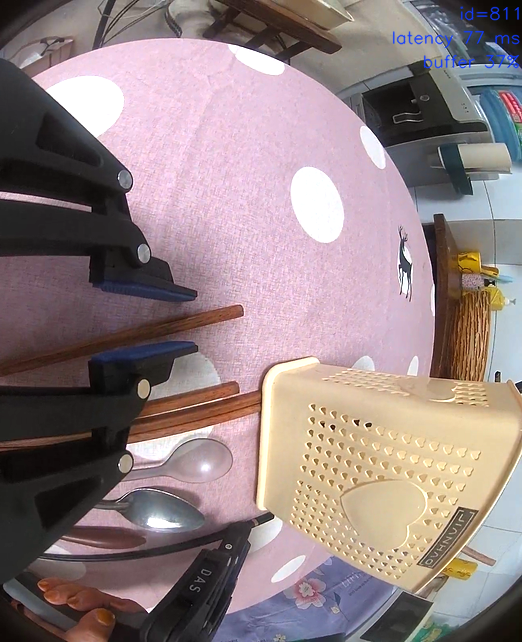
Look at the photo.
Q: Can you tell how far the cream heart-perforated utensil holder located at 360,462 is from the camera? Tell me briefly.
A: It's 103 millimeters away.
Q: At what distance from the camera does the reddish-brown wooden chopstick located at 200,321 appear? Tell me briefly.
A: Somewhere near 136 millimeters.
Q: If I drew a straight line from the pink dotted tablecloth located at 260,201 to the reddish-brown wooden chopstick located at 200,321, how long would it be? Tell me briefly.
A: Somewhere around 91 millimeters.
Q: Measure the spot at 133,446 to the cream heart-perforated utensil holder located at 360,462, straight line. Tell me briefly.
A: Estimated: 125 millimeters.
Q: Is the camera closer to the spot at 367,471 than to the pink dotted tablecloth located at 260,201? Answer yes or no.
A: Yes.
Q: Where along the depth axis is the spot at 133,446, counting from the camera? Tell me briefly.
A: The depth is 116 millimeters.
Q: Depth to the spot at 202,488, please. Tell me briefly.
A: Close to 143 millimeters.
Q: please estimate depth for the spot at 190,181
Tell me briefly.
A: 124 millimeters, roughly.
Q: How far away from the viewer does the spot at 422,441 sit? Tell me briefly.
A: 81 millimeters, roughly.
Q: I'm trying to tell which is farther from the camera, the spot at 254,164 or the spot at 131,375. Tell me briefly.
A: It's the spot at 254,164.
